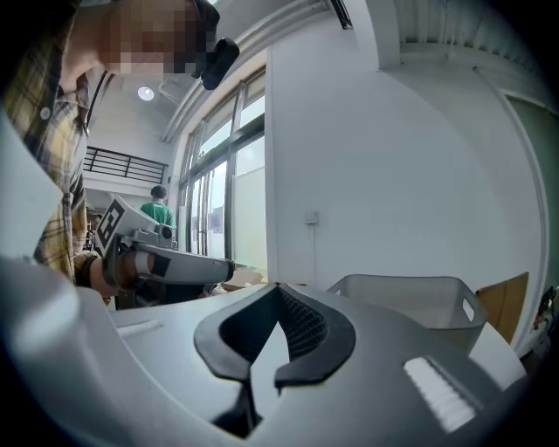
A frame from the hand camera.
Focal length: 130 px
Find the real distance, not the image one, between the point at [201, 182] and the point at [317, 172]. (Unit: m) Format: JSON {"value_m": 2.550}
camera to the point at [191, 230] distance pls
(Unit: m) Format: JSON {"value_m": 2.612}
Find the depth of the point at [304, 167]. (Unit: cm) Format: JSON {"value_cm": 90.4}
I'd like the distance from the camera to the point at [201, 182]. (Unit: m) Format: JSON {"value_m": 2.491}
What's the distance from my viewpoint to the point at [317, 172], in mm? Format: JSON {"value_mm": 848}
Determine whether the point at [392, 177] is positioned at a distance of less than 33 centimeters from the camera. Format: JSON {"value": false}
